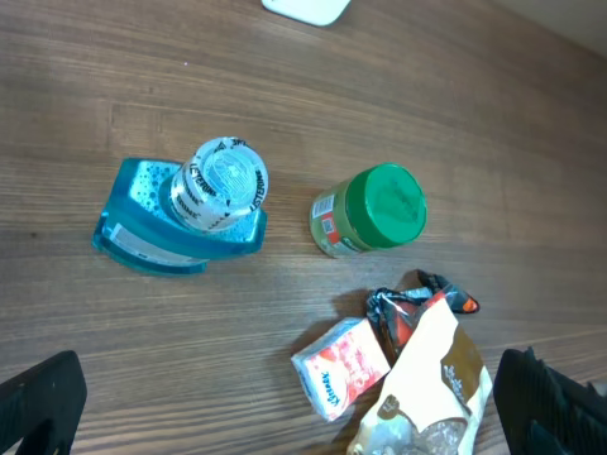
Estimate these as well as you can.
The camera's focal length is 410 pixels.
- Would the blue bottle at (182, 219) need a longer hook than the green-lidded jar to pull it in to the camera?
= no
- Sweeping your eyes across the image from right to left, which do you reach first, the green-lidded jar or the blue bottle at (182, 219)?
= the green-lidded jar
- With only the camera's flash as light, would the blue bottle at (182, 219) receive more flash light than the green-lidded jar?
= yes
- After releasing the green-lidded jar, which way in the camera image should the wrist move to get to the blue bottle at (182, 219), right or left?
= left
